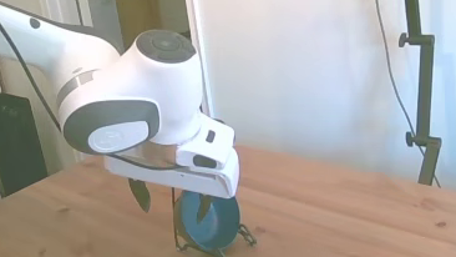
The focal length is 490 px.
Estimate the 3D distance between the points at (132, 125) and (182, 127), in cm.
7.9
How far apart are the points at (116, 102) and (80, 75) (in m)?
0.06
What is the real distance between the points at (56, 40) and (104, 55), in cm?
6.1
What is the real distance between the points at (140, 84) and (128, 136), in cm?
6.3
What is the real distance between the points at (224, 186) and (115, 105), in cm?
22.5
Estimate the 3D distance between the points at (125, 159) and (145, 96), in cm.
18.0
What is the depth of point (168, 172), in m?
0.70
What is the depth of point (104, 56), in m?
0.60
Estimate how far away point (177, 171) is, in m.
0.69
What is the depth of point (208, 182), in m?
0.69
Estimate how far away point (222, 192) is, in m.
0.70
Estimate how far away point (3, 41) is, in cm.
56.4
